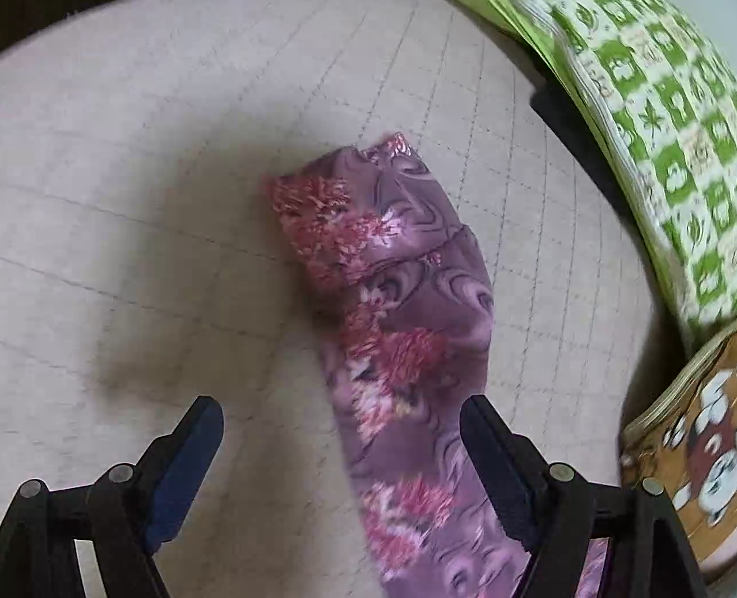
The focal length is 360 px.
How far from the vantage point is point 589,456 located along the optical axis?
0.688 ft

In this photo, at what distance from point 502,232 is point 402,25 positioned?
0.196 meters

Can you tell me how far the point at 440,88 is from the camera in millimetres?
224

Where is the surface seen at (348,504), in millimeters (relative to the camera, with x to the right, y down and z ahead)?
(-8, 89, 135)

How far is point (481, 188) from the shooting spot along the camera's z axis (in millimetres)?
211

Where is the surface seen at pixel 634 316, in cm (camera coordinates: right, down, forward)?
(24.6, 1.5, 26.0)

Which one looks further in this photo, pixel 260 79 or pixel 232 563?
pixel 260 79

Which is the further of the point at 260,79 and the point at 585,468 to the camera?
the point at 585,468

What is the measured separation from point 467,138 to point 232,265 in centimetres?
17.6

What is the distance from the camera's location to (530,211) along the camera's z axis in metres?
0.225

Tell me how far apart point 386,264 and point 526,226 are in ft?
0.422

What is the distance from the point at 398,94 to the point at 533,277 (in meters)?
0.147

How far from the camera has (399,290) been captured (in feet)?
0.482

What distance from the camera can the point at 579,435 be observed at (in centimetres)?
20.7

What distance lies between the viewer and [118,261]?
120 mm

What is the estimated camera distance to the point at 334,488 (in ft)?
0.443

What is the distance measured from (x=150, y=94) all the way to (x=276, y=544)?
22.8cm

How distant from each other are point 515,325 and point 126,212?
0.691ft

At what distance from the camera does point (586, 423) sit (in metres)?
0.212

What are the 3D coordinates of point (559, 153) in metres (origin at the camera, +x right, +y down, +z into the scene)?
(0.168, -0.126, 0.259)

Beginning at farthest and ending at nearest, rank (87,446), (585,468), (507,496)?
(585,468) > (87,446) > (507,496)

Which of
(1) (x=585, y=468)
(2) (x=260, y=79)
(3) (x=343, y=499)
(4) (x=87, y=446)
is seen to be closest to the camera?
(4) (x=87, y=446)
